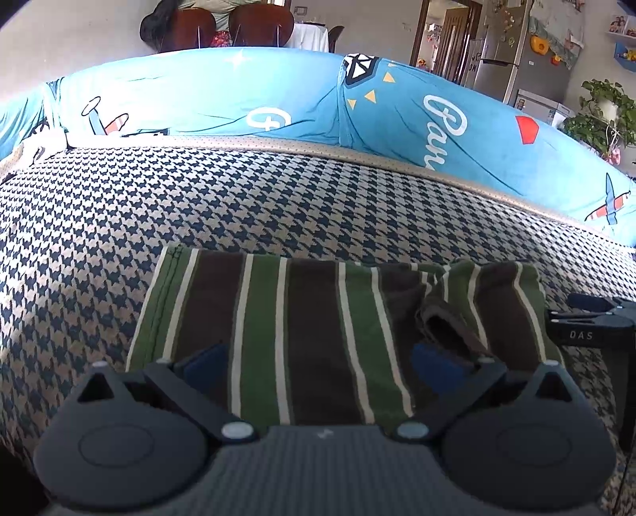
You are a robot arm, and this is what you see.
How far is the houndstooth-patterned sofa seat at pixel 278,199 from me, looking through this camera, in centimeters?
32.1 centimeters
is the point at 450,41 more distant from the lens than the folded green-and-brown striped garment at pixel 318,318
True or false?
True
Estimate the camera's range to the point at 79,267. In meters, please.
0.208 meters
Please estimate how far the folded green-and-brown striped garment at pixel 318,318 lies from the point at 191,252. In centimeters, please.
11.6 centimeters
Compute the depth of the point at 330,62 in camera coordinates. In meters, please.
0.383 meters
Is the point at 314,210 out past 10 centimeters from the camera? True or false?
True
